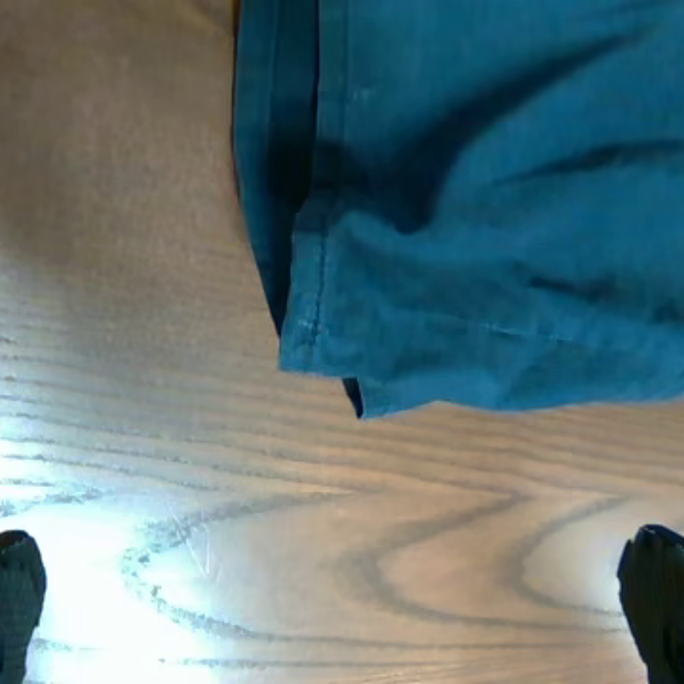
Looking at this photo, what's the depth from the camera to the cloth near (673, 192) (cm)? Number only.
32.8
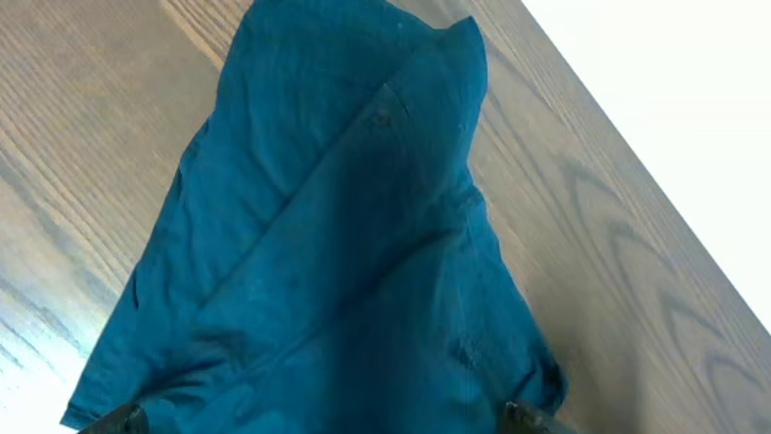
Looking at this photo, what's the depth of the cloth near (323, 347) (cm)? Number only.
41.4
